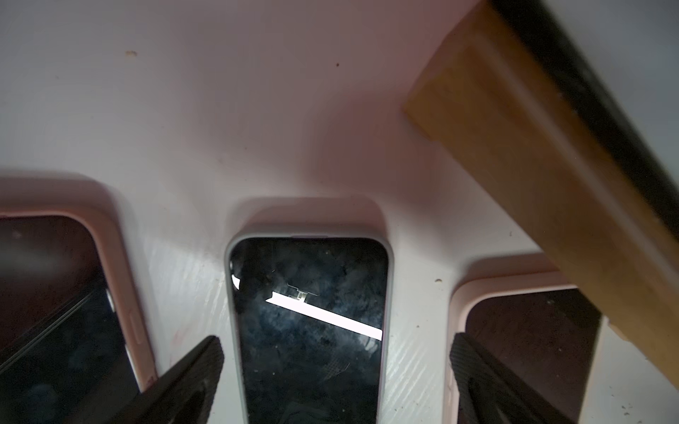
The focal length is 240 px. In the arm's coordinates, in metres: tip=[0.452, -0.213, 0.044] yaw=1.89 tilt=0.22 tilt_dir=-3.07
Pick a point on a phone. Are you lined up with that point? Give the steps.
Phone: pixel (309, 284)
Where the gripper would land: (334, 304)
Offset right in the image ≈ -0.012 m
Offset up in the image ≈ 0.010 m
Image right, in the arm's axes = (cos(yaw), sin(yaw)) = (cos(1.89), sin(1.89)) = (-0.314, 0.949)
Image up, in the arm's axes = (-sin(yaw), cos(yaw)) = (-0.949, -0.314)
Move = offset right * image right + offset up * image up = -0.012 * (-0.314, 0.949) + 0.010 * (-0.949, -0.314) = (-0.006, -0.015) m
New position = tip + move = (0.452, -0.213) + (-0.006, -0.015) = (0.446, -0.228) m
Distance to move = sqrt((-0.006)^2 + (-0.015)^2) = 0.016 m
Lined up (within 0.02 m)? 0.016 < 0.02, so yes
